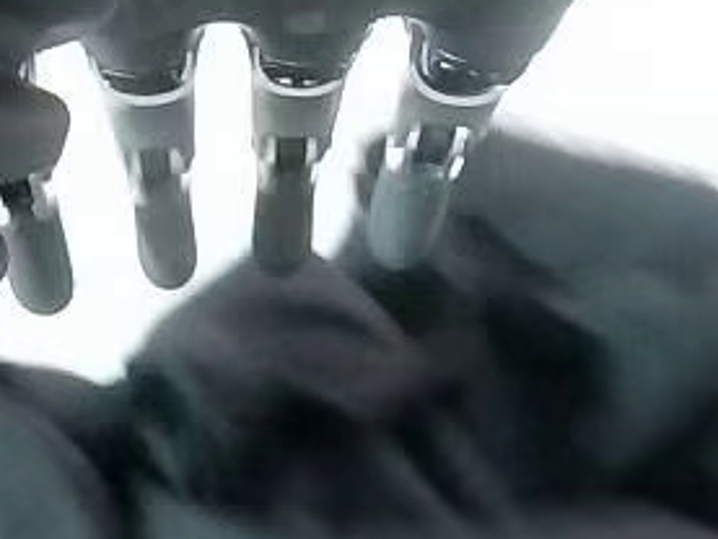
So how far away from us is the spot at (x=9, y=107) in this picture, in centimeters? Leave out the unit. 6.7
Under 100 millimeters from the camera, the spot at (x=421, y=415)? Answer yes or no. no
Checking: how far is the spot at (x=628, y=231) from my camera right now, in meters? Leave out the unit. 0.278
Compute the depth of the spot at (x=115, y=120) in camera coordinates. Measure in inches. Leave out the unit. 5.3
